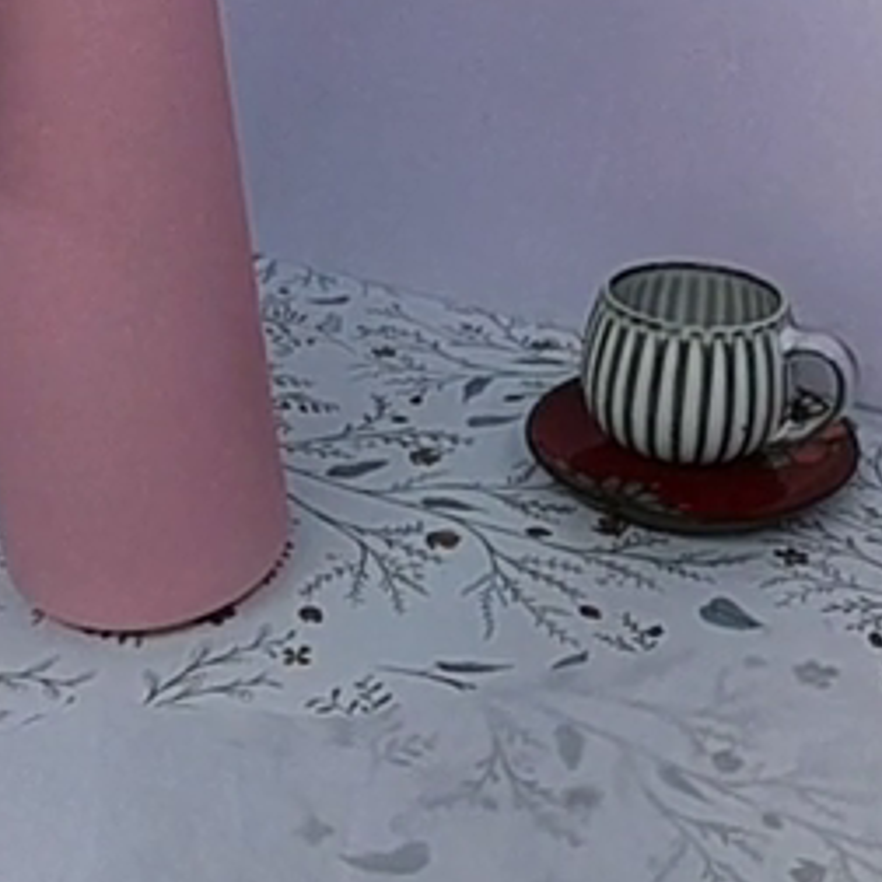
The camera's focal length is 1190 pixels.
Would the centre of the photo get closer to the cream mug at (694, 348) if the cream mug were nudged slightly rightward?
no
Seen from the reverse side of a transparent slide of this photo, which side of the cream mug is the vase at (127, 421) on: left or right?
right
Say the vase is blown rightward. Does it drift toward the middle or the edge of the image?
the middle
